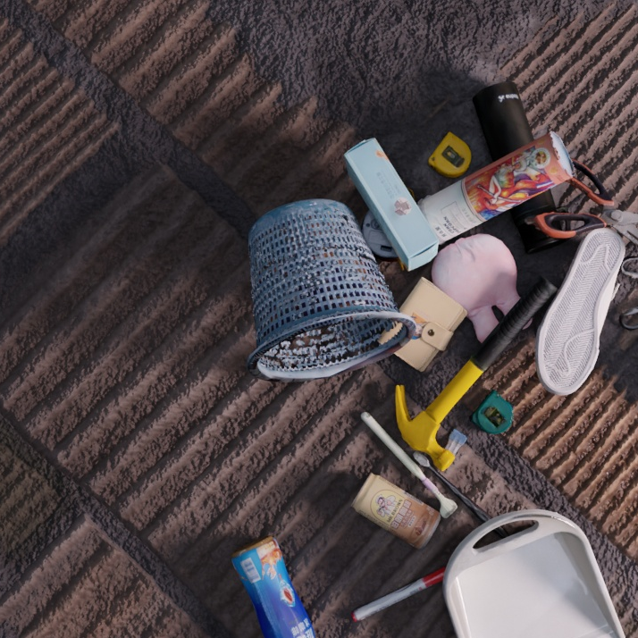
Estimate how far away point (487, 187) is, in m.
1.098
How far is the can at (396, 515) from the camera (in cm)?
113.5
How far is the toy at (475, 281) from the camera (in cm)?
117.4
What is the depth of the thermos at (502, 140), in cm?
119.6
